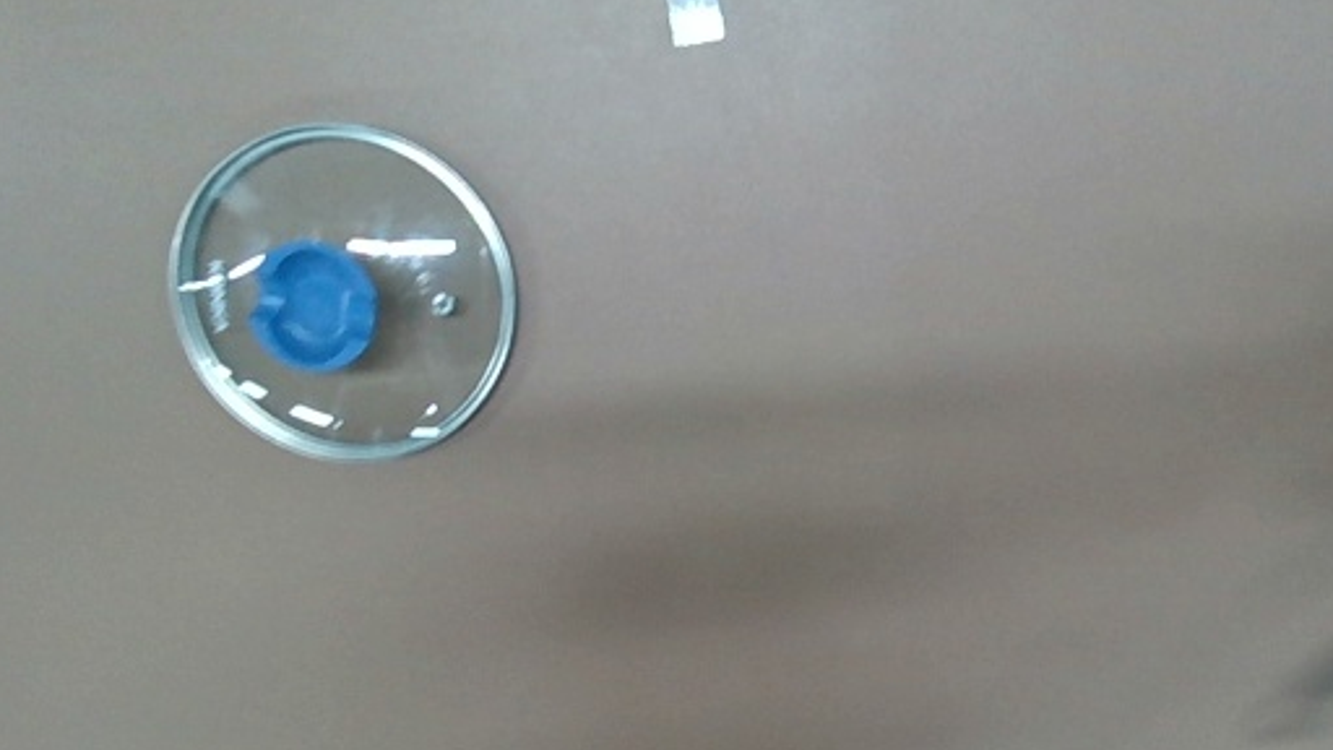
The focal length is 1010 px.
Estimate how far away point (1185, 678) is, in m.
0.605
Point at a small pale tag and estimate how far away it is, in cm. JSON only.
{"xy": [691, 9], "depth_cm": 49.4}
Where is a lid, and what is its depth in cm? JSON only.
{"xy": [344, 326], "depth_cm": 48.7}
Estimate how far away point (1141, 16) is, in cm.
50.4
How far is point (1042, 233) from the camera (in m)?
0.531
